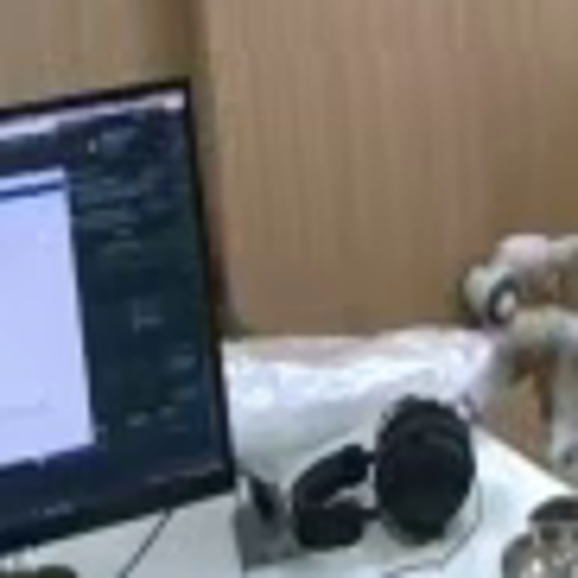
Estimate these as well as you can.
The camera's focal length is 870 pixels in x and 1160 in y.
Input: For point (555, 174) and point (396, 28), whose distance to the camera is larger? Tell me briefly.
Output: For point (555, 174) versus point (396, 28), the deeper object is point (555, 174).
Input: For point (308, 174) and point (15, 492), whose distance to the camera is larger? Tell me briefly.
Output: For point (308, 174) versus point (15, 492), the deeper object is point (308, 174).
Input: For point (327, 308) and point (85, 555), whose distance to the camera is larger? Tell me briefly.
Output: For point (327, 308) versus point (85, 555), the deeper object is point (327, 308).
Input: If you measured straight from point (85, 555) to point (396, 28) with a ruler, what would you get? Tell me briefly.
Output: distance from point (85, 555) to point (396, 28) is roughly 1.80 m
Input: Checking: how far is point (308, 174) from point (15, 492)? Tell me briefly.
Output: The distance separating point (308, 174) and point (15, 492) is roughly 1.69 m.
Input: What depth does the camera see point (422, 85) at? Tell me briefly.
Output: Along the camera's viewing axis, point (422, 85) is 2.59 m out.
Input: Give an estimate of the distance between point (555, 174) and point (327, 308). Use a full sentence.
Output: A string stretched from point (555, 174) to point (327, 308) would measure 1.00 m.
